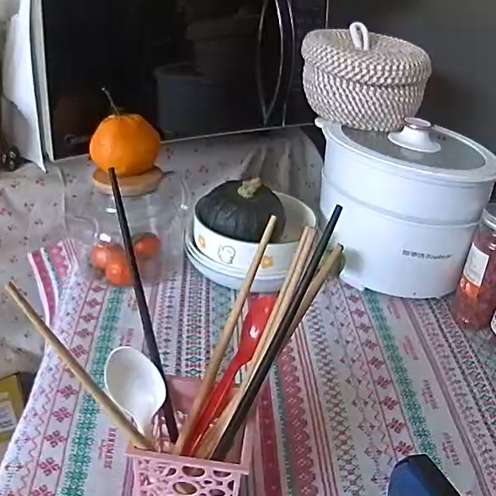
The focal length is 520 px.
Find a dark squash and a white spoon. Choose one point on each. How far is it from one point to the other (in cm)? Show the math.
Dark squash: pixel (236, 208), depth ≈ 58.9 cm
White spoon: pixel (134, 382), depth ≈ 31.1 cm
Gap across the image ≈ 18.9 cm
Depth gap = 58.9 - 31.1 = 27.8 cm
Straight-line distance = √(gap across the image² + depth gap²) = √(18.9² + 27.8²) = 33.6 cm
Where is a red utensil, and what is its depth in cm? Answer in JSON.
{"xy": [245, 348], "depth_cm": 35.2}
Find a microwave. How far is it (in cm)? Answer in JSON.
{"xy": [194, 49], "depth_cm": 65.9}
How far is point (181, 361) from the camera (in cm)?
52.5
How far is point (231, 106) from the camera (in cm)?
74.4
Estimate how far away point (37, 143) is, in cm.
66.9
